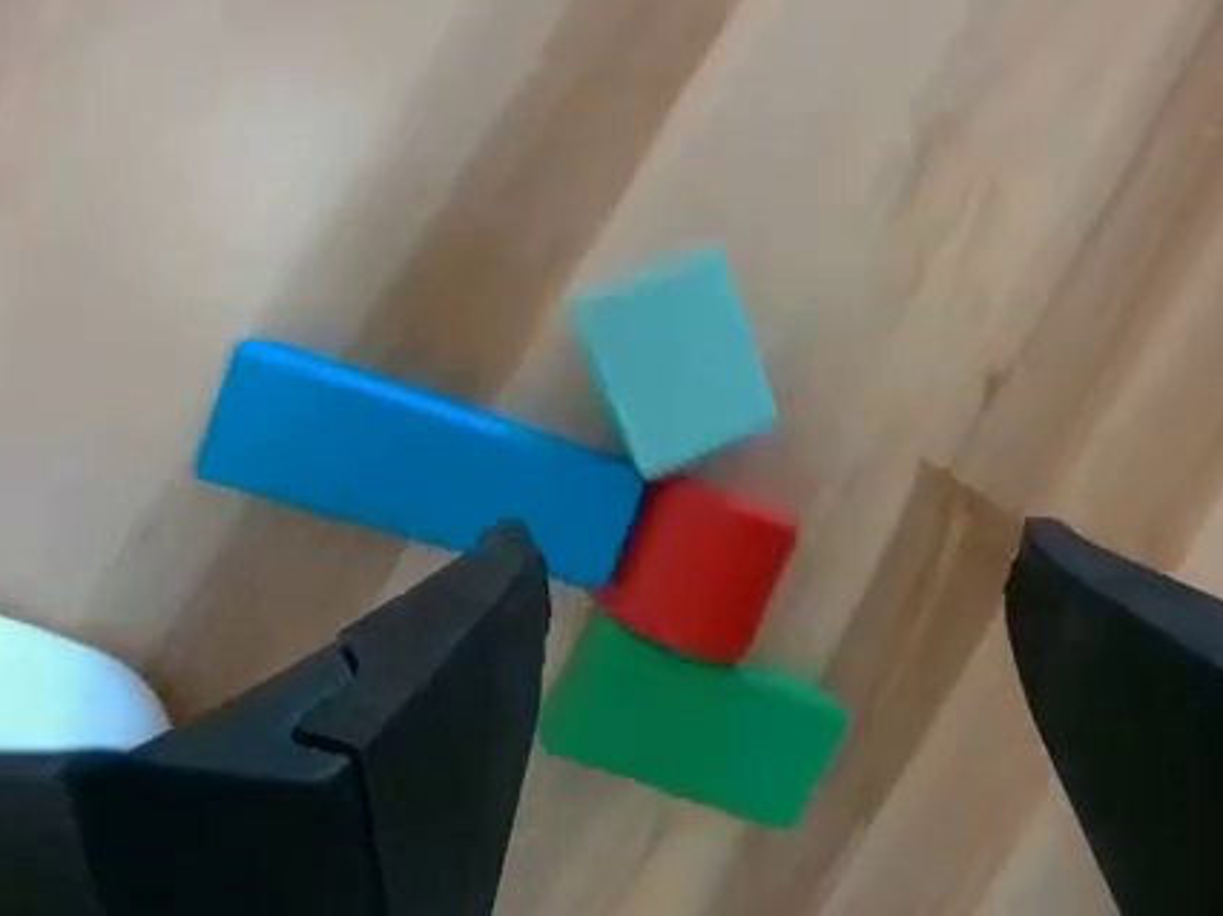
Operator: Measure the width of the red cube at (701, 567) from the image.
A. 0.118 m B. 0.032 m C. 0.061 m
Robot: B
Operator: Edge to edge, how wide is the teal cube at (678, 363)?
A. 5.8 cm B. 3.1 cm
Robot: B
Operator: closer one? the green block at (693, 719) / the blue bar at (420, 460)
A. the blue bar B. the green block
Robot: A
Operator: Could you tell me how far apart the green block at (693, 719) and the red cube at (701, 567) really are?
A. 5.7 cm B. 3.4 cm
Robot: B
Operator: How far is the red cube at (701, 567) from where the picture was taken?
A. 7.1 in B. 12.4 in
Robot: A
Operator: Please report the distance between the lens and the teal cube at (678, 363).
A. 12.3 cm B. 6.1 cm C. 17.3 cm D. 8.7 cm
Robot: C
